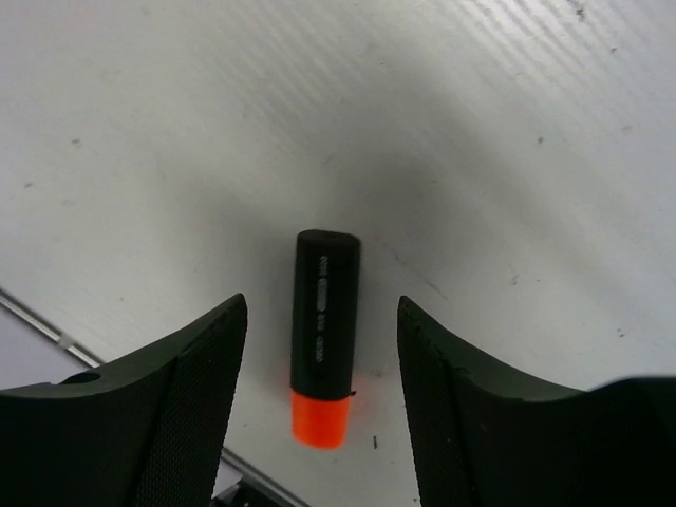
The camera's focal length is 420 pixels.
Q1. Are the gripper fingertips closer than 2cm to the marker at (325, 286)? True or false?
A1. true

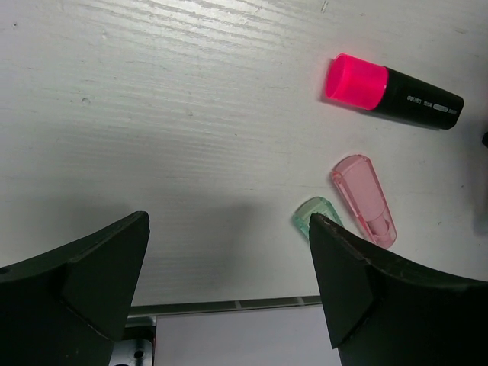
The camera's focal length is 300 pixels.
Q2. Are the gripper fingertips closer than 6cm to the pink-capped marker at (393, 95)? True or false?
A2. false

